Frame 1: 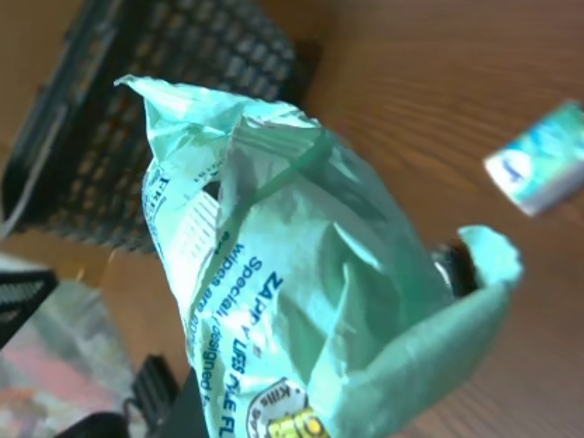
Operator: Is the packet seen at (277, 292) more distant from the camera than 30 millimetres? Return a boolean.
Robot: true
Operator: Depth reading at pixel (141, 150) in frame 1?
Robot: 519 millimetres
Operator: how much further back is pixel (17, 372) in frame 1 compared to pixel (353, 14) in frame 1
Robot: 302 millimetres
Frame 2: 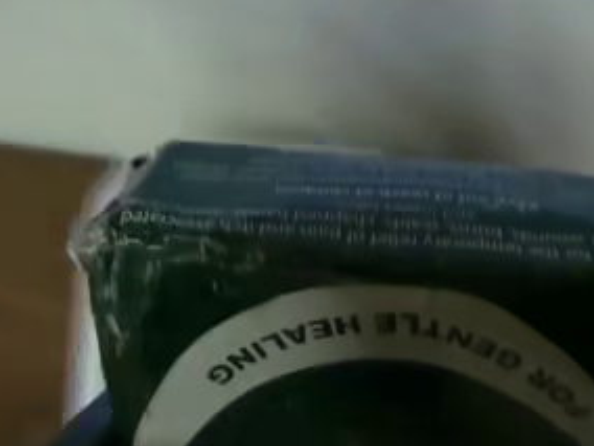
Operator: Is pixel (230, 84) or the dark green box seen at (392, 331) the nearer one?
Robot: the dark green box seen at (392, 331)
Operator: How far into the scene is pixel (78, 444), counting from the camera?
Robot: 73 millimetres
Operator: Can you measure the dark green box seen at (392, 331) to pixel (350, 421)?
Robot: 11 millimetres
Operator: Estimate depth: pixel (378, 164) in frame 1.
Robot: 497 millimetres
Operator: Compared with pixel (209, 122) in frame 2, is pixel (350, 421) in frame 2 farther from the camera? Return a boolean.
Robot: false
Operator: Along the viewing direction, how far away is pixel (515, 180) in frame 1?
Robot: 357 millimetres
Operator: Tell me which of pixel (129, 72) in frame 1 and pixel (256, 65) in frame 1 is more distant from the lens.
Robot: pixel (256, 65) in frame 1
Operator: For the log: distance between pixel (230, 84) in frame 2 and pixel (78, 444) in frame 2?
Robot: 136 millimetres
